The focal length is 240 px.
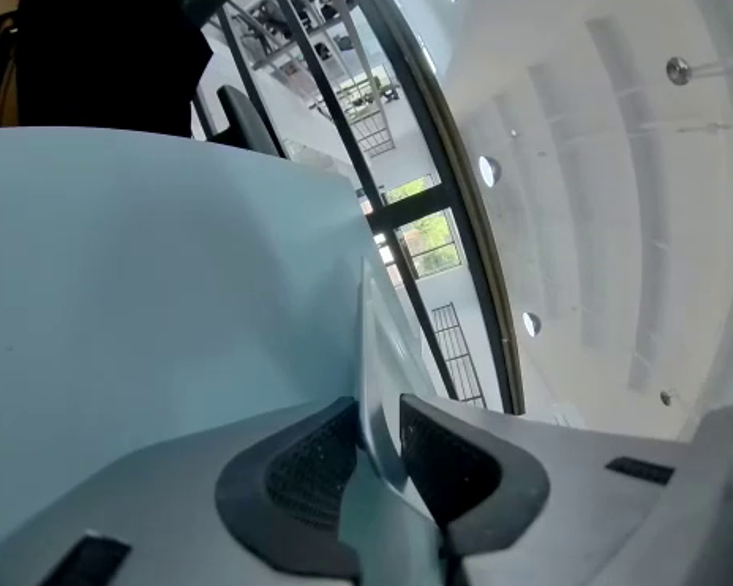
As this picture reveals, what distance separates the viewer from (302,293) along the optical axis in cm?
18.0

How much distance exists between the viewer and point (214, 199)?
125 mm

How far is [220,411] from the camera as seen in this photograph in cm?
9.1

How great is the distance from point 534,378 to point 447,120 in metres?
5.806

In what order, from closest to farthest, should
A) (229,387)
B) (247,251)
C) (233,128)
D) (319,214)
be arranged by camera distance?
(229,387) < (247,251) < (319,214) < (233,128)

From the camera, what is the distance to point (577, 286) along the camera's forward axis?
353.2 cm

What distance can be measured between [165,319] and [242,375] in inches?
1.78

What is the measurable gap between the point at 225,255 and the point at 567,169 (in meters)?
4.467

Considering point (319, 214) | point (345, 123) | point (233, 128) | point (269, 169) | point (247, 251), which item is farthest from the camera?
point (345, 123)

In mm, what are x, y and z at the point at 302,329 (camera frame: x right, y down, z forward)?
(-45, 26, 166)

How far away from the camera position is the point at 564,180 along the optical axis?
2866 millimetres

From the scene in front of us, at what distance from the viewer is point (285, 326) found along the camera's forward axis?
0.151 m

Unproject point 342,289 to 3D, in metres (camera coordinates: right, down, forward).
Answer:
(-0.025, -0.003, 0.244)

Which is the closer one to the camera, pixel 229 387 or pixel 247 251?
pixel 229 387

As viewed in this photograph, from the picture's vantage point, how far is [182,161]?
0.347ft

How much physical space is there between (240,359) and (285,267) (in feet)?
0.259

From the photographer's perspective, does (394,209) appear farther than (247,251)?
Yes

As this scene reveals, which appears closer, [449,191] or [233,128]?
[233,128]

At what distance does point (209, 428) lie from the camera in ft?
0.282

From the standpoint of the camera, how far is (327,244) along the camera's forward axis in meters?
0.255

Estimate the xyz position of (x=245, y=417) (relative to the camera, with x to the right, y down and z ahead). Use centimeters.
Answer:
(-5.7, 5.9, 10.1)

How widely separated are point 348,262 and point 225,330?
0.639 feet

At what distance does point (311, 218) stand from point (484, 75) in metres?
4.808
